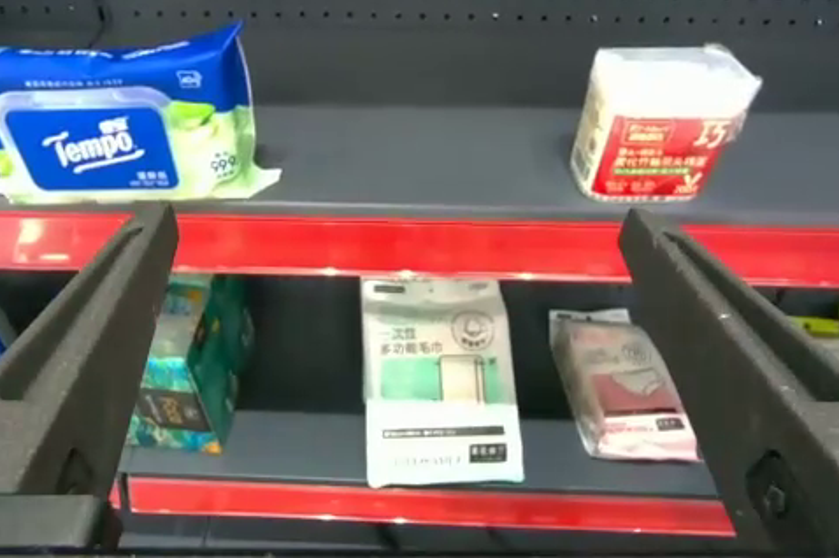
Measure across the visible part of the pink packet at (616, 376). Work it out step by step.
True span ≈ 19.9 cm
Edges: (596, 313), (644, 458)
Apparent span = √((644 - 596)² + (458 - 313)²) = 153 px
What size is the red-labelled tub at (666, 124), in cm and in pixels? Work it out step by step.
True span ≈ 9.7 cm
Edges: (666, 48), (666, 200)
Apparent span = 200 - 48 = 152 px
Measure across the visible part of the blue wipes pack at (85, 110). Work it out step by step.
True span ≈ 9.1 cm
Edges: (84, 49), (88, 198)
Apparent span = √((88 - 84)² + (198 - 49)²) = 149 px
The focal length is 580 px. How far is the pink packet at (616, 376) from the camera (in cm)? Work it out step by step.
Distance from the camera = focal length × true span / apparent span = 580 × 19.9 / 153 = 75.4 cm
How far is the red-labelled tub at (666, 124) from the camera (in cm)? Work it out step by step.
Distance from the camera = focal length × true span / apparent span = 580 × 9.7 / 152 = 37.0 cm
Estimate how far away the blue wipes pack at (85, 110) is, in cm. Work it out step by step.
Distance from the camera = focal length × true span / apparent span = 580 × 9.1 / 149 = 35.4 cm
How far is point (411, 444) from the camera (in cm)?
63.4
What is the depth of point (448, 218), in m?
0.376
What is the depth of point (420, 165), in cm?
41.2
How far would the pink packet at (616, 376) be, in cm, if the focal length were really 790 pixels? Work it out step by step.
Distance from the camera = focal length × true span / apparent span = 790 × 19.9 / 153 = 102.8 cm
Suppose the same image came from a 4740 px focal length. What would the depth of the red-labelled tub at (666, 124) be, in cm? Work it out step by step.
Distance from the camera = focal length × true span / apparent span = 4740 × 9.7 / 152 = 302.5 cm
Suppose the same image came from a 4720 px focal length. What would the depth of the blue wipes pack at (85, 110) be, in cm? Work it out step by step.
Distance from the camera = focal length × true span / apparent span = 4720 × 9.1 / 149 = 288.3 cm
